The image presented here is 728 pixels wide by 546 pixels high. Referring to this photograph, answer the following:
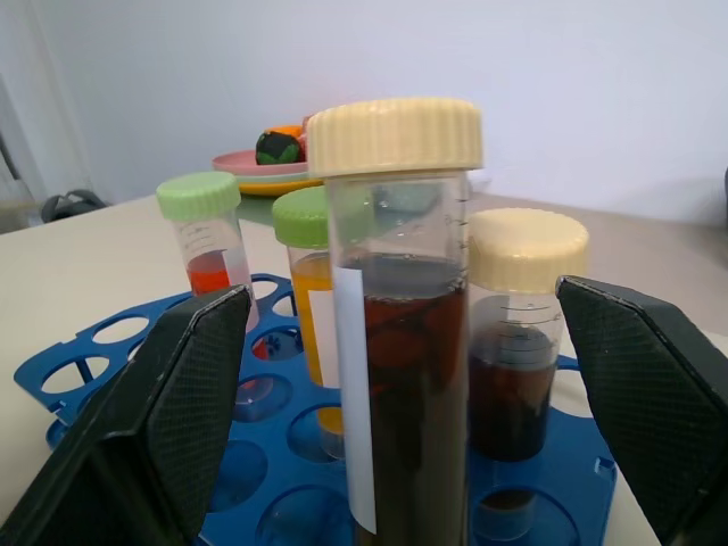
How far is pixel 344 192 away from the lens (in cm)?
8.0

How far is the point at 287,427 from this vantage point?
0.156 meters

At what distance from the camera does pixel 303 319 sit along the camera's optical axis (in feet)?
0.562

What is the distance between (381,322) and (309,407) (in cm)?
9.4

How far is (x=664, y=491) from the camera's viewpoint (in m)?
0.066

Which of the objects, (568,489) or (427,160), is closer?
(427,160)

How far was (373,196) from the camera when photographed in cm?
7.7

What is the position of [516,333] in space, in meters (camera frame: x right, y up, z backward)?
(0.042, -0.016, -0.121)

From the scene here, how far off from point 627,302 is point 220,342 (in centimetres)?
7.0

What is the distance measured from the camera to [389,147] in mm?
72

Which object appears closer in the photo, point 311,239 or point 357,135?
point 357,135

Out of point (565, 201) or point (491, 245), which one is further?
point (565, 201)

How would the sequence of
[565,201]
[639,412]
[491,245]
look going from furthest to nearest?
[565,201], [491,245], [639,412]

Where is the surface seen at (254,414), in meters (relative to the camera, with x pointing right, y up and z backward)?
(-0.040, -0.053, -0.170)

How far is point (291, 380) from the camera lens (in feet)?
0.591

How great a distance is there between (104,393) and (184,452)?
1.4cm

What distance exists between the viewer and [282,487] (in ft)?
0.439

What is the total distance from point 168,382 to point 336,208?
4.1 centimetres

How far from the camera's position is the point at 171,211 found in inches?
7.47

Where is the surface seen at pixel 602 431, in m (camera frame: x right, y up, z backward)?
(0.045, -0.029, -0.084)

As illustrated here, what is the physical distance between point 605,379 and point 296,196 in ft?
0.402

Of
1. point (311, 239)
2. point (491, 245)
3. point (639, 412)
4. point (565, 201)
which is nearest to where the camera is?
point (639, 412)
